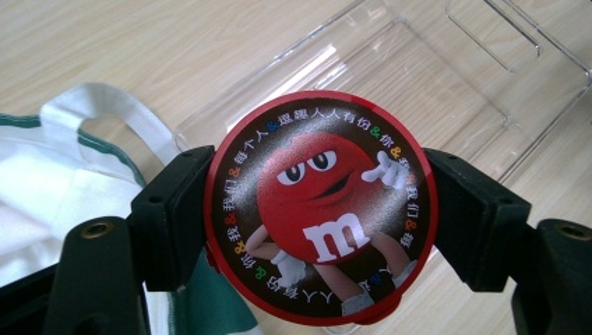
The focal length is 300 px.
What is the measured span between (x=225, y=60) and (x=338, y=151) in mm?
248

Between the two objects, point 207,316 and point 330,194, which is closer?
point 330,194

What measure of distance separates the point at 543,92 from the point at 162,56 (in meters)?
0.377

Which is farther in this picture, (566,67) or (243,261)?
(566,67)

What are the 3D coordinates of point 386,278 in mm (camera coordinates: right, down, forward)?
(22, 27, 73)

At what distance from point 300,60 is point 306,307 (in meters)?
0.262

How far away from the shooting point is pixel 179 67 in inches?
11.25

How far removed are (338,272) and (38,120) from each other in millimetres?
207

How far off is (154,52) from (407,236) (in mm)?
298

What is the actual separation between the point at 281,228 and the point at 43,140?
207 millimetres

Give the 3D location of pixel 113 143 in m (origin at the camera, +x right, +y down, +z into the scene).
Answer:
(-0.159, -0.022, 0.263)

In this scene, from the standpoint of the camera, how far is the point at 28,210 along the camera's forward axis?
206 millimetres

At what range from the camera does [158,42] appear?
11.48 inches

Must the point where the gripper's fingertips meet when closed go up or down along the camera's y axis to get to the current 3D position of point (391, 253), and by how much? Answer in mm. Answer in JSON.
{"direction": "down", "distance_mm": 19}

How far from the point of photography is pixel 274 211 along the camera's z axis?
0.074 metres

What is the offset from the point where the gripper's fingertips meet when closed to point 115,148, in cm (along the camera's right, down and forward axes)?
(-12.0, -1.4, 7.1)

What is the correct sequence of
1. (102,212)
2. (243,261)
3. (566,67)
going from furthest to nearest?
(566,67)
(102,212)
(243,261)

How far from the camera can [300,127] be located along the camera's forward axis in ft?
0.254

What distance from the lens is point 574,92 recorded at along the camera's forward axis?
0.304 metres

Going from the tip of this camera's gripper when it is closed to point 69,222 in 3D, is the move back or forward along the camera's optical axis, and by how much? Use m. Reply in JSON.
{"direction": "forward", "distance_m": 0.089}

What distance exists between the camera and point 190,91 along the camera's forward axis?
280 mm

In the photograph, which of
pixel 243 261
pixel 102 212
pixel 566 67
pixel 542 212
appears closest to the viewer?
pixel 243 261

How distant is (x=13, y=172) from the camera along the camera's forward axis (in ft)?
0.684

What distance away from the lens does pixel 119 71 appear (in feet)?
0.924

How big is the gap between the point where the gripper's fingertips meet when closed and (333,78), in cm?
20.1

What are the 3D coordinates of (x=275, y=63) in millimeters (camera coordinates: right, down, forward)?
(-20, -101, 292)

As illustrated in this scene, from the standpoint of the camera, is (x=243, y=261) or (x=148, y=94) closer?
(x=243, y=261)
